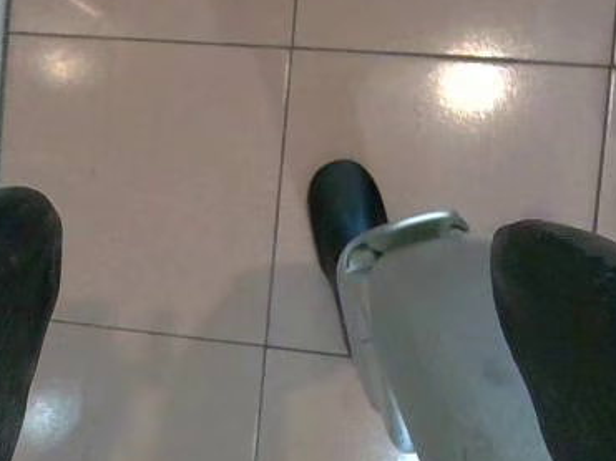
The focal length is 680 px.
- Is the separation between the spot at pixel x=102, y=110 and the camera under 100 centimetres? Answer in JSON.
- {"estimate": true}
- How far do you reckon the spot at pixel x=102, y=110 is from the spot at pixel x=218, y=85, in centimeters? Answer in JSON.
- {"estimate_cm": 11.9}
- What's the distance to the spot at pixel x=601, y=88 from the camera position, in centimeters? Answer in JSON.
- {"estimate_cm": 62.8}
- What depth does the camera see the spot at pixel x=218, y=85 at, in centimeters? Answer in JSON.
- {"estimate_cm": 63.8}
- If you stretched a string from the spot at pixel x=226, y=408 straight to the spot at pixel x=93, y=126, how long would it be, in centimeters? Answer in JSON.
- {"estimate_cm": 30.8}
